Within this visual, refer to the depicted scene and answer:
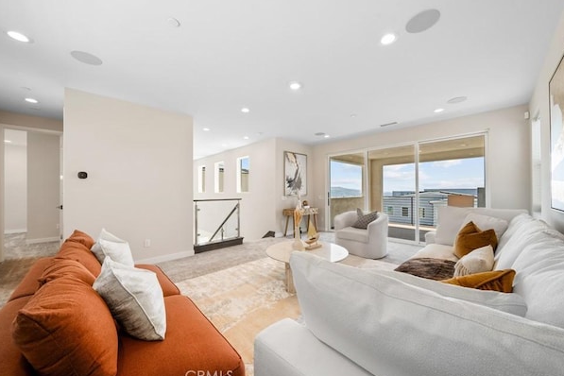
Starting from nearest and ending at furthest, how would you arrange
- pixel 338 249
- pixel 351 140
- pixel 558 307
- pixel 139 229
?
pixel 558 307, pixel 338 249, pixel 139 229, pixel 351 140

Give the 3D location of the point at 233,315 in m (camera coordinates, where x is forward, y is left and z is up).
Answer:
(2.13, 0.46, -1.22)

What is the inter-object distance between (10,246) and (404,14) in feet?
25.9

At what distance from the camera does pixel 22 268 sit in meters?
3.43

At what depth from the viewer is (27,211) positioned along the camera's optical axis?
15.8 ft

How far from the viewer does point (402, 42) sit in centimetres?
203

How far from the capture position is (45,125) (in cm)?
409

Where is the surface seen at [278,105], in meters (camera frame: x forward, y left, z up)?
(3.54, 0.06, 1.35)

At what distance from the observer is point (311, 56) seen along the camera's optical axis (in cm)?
224

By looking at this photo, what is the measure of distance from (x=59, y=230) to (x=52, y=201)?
2.21 ft

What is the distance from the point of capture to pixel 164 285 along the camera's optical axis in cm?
176

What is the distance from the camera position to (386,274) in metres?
0.84

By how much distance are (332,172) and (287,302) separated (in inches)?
180

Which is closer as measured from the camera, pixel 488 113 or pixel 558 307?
pixel 558 307

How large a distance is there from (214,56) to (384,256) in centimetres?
399

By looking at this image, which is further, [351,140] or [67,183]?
[351,140]

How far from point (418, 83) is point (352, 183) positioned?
3.41 m

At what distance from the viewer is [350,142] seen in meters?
5.75

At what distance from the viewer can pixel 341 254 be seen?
2671mm

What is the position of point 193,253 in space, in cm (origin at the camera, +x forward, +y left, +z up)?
(409, 164, -121)

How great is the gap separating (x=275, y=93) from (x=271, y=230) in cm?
361

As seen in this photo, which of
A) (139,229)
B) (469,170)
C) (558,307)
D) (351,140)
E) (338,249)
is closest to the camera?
(558,307)

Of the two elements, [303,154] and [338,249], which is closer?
[338,249]
